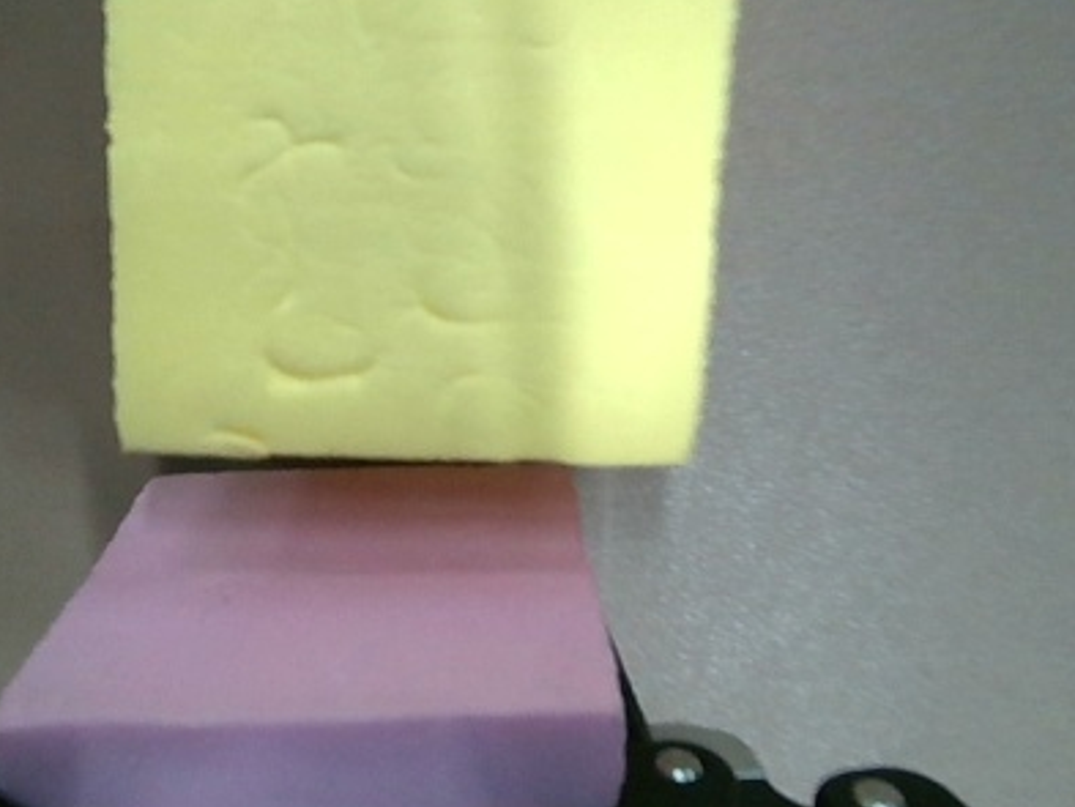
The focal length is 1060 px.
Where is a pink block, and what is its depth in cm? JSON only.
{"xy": [318, 709], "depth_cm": 10.0}
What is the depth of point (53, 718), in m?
0.098
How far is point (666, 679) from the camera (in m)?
0.177
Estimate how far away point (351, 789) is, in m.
0.100
